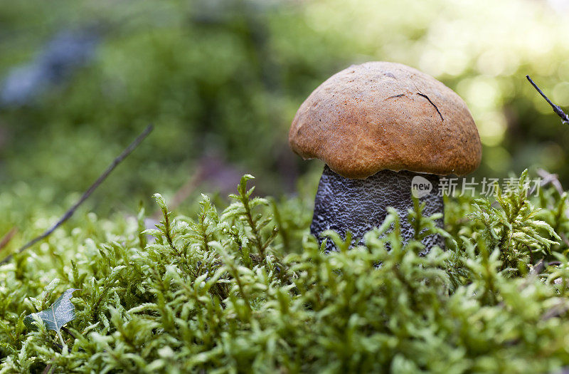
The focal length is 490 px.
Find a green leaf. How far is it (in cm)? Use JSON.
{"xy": [56, 313], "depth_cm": 17.8}
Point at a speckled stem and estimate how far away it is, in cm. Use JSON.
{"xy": [371, 204], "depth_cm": 20.3}
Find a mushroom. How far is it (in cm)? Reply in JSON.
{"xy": [383, 146], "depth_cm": 18.0}
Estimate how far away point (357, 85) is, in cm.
19.1
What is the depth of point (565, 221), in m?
0.225
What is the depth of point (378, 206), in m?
0.202
